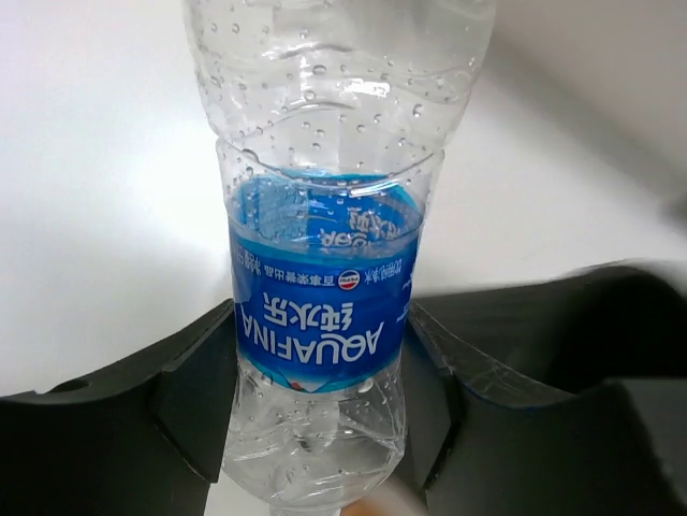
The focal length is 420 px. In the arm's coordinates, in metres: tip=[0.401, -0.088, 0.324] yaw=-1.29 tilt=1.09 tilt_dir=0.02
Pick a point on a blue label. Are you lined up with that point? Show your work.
Blue label: at (320, 316)
Spot straight below the gripper: (320, 309)
Offset right in the picture ≈ -0.017 m
Offset up in the picture ≈ -0.002 m
Picture right, in the arm's axes = (cos(yaw), sin(yaw)) = (cos(-1.29), sin(-1.29)) = (0.277, -0.961)
Picture up, in the arm's axes = (-sin(yaw), cos(yaw)) = (0.961, 0.277)
Move = offset right × picture right + offset up × picture up = -0.017 × (0.277, -0.961) + (-0.002) × (0.961, 0.277) = (-0.007, 0.016) m
Target = tip + move = (0.401, -0.088) + (-0.007, 0.016) = (0.394, -0.072) m
Length of the move = √((-0.007)² + 0.016²) = 0.017 m
Lined up (within 0.02 m)? 0.017 < 0.02, so yes
